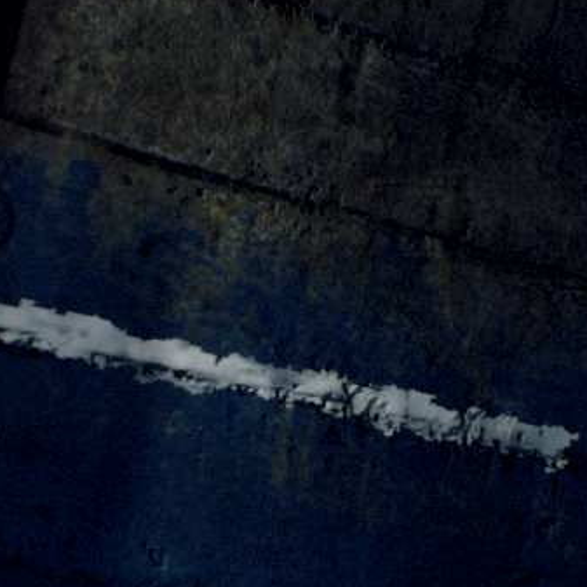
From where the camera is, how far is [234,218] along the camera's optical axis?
0.96 metres

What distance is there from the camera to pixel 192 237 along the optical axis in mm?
937

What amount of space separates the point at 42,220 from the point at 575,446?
1001 mm

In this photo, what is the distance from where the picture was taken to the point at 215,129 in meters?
0.99

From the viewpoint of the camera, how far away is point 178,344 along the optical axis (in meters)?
0.89

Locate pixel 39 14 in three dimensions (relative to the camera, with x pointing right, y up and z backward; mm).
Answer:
(-405, 428, -964)

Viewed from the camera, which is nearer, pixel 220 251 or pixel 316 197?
pixel 220 251

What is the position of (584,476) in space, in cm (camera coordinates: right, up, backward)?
(54, -34, -101)

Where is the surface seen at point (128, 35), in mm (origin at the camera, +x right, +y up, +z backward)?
(-272, 407, -992)

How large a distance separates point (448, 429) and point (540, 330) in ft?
0.86

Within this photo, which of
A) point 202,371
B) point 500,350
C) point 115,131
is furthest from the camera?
point 500,350

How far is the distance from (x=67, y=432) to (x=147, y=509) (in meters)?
0.17

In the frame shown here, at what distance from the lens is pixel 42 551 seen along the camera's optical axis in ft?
2.51

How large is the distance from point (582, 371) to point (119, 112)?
93cm

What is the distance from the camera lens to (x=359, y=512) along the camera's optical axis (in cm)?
89

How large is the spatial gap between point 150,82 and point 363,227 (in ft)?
1.39

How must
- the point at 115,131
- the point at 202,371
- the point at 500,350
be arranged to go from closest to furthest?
the point at 202,371 < the point at 115,131 < the point at 500,350

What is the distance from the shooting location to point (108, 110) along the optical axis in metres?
0.95

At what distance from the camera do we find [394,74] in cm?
110

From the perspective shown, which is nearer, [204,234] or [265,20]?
[204,234]

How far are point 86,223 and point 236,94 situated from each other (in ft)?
1.10

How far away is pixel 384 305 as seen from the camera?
989 mm

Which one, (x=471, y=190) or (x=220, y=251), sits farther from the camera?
(x=471, y=190)
